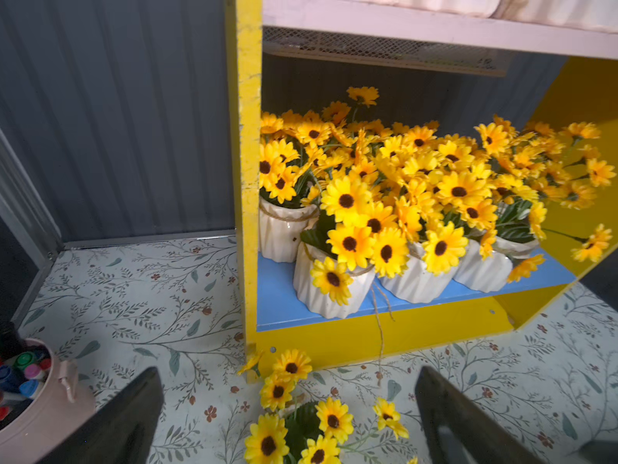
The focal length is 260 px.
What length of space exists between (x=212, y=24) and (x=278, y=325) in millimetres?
416

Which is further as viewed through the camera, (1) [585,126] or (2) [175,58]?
(2) [175,58]

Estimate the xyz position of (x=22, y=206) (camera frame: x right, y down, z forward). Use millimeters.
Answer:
(-514, -43, 422)

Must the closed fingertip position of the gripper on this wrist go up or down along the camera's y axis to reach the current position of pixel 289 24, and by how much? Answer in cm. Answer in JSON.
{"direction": "up", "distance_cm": 14.4}

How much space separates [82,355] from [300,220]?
367mm

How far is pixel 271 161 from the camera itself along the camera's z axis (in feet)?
0.764

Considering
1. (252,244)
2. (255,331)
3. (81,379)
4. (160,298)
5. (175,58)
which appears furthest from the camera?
(160,298)

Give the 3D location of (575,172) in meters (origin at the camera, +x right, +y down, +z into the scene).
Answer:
(0.369, -0.078, 0.395)

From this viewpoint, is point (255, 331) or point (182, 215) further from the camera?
point (182, 215)

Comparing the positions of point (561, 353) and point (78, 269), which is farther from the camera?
point (561, 353)

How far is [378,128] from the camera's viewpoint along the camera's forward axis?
343 millimetres

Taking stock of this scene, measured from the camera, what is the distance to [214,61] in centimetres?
40.8

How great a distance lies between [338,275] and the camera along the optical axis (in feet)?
0.623

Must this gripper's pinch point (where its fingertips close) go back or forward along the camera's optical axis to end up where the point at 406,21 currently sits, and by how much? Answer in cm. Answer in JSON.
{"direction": "forward", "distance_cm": 4.4}

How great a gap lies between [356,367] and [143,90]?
0.535 m

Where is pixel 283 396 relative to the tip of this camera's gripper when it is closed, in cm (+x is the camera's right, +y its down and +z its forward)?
(-1.8, 9.9, 15.7)

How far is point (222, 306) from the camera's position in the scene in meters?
0.446

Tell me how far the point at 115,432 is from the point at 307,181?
0.263 metres

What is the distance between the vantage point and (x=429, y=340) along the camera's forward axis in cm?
45.6

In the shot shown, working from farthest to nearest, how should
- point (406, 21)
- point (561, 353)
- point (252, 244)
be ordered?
point (561, 353) > point (252, 244) > point (406, 21)

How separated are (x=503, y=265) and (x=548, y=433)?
253mm

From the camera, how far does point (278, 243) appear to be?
0.329 m

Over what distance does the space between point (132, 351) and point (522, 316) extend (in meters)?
0.666

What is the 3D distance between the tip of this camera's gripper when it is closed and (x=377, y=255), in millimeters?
135

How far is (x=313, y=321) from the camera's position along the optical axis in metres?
0.306

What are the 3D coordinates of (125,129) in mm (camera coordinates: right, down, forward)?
(-319, -166, 423)

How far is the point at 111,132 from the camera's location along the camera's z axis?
41.8 centimetres
